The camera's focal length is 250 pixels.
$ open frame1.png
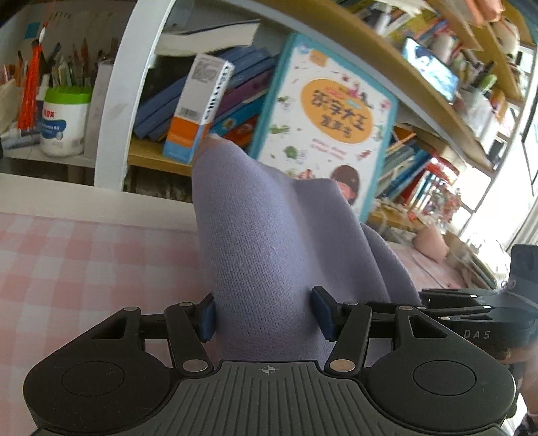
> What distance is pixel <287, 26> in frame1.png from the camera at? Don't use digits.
Thirty-two centimetres
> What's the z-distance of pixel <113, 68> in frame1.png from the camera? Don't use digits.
Nineteen centimetres
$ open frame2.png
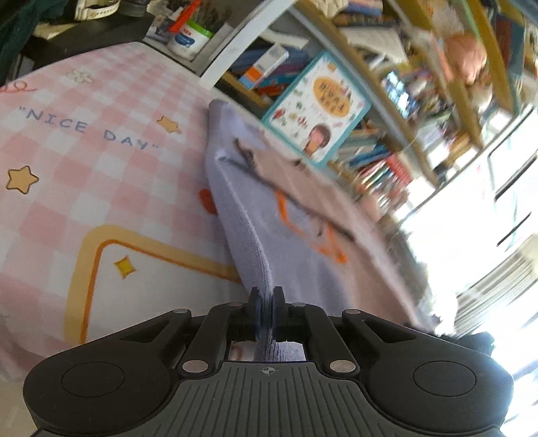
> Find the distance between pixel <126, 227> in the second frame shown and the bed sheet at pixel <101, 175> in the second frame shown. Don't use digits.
Five centimetres
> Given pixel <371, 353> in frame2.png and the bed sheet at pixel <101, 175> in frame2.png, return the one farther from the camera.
The bed sheet at pixel <101, 175> in frame2.png
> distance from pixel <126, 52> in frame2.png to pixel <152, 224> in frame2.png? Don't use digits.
Forty-one centimetres
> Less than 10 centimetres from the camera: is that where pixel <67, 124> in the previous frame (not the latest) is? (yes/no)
No
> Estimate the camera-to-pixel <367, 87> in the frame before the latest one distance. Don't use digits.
Thirty-five centimetres
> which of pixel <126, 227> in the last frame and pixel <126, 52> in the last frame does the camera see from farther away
Pixel <126, 52> in the last frame
